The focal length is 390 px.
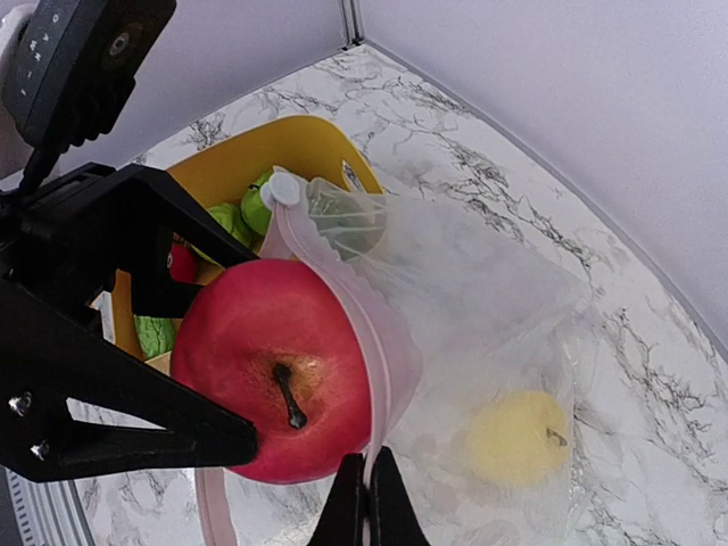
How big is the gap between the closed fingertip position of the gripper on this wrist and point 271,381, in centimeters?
3.4

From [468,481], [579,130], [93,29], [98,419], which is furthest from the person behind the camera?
[579,130]

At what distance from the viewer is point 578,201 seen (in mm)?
431

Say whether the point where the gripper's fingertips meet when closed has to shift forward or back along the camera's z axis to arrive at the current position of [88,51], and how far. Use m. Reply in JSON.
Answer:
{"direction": "back", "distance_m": 0.026}

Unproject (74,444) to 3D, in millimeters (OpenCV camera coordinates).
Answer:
(-81, 50, 85)

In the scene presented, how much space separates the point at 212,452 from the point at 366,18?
80.2cm

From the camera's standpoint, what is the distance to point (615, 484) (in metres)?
0.270

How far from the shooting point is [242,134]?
39.2 cm

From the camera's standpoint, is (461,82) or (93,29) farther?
(461,82)

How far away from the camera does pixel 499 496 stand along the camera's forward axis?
0.270 metres

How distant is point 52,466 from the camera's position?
0.077 metres

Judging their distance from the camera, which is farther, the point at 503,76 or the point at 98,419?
the point at 503,76

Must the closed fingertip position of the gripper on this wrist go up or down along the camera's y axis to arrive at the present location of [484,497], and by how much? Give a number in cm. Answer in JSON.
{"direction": "down", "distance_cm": 13.4}

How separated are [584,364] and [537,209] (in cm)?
19.2

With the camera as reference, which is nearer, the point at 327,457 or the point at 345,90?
the point at 327,457

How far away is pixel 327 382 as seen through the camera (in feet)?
0.342

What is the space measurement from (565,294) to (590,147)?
0.193 metres

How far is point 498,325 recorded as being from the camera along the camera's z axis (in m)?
0.345

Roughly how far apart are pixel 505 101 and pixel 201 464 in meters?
0.560

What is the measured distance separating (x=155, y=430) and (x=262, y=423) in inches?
1.24

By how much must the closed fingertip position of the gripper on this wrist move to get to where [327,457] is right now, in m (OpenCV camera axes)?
(-0.009, 0.001, 0.008)

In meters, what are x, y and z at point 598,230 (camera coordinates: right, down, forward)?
(0.293, -0.047, 0.407)

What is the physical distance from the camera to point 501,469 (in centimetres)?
28.1

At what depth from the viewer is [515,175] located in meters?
0.463

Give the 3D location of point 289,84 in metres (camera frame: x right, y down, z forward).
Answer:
(-0.115, -0.325, 0.633)

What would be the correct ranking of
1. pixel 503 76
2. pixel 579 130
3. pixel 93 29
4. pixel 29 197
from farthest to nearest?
pixel 503 76 → pixel 579 130 → pixel 29 197 → pixel 93 29

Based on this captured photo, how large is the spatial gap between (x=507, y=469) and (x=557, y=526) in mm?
78
